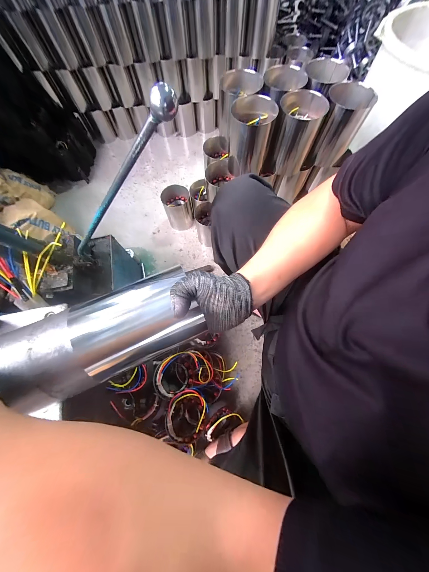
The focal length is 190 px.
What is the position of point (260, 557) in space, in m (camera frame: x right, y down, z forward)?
(0.019, 0.111, 0.079)

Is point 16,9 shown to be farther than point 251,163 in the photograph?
Yes

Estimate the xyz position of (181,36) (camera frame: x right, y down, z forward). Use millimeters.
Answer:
(-136, -1018, 793)

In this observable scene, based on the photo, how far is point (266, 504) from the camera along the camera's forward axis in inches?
4.07

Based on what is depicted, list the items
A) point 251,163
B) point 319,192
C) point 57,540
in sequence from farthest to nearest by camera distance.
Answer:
point 251,163 → point 319,192 → point 57,540

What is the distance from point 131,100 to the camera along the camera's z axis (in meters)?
0.987

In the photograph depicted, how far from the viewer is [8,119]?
777 millimetres

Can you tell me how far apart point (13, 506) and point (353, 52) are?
61.62 inches

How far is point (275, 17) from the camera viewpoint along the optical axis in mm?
824

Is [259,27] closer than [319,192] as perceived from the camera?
No

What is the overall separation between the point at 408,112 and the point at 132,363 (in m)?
0.448

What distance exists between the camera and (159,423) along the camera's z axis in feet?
1.991

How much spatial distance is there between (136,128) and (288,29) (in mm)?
952

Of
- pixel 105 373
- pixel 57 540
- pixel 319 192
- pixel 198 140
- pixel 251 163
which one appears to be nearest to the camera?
pixel 57 540

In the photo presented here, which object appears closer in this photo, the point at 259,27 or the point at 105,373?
the point at 105,373

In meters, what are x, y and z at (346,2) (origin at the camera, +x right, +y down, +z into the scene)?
(0.648, -1.389, 0.953)

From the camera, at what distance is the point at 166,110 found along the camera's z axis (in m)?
0.200

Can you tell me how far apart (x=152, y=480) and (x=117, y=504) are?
1.9 centimetres

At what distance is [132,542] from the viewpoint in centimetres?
8.1

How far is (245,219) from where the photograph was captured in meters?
0.377

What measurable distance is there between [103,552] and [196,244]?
882mm

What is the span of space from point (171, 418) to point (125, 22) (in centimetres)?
142.3

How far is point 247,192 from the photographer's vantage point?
1.200 feet
